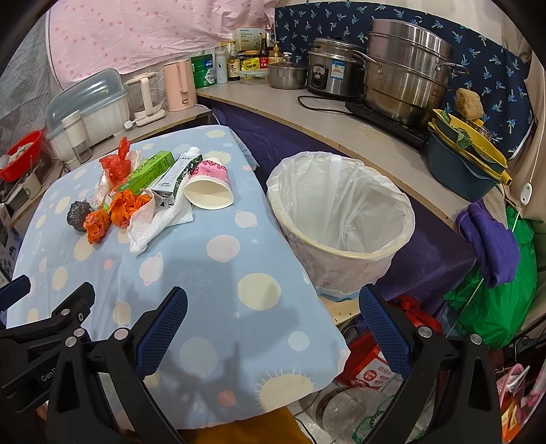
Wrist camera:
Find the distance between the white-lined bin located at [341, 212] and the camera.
Around 0.478 m.
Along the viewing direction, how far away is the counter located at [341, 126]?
Approximately 0.504 m.
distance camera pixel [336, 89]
The depth is 0.663 m.
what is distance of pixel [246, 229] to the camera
It's 0.317 m away.
